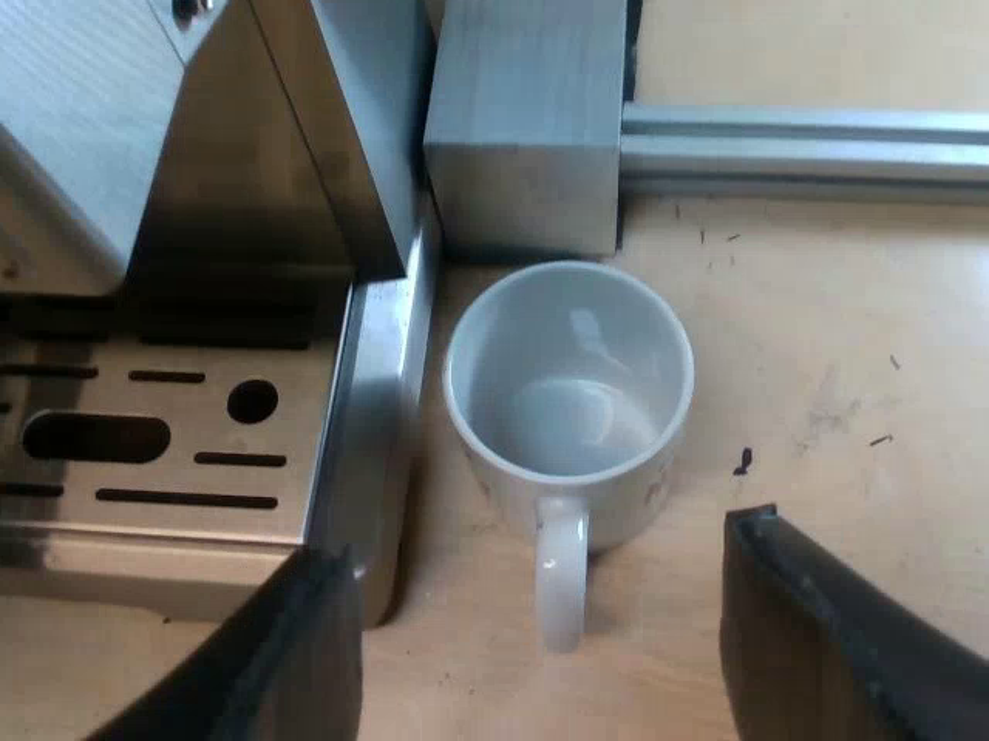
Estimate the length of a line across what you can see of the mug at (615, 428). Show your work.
Actual size ≈ 7.9 cm
Endpoints: (482, 486), (693, 395)
Size in the image = √((693 − 482)² + (486 − 395)²) = 230 px
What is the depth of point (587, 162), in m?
0.38
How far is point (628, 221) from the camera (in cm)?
45.0
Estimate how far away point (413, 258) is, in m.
0.39
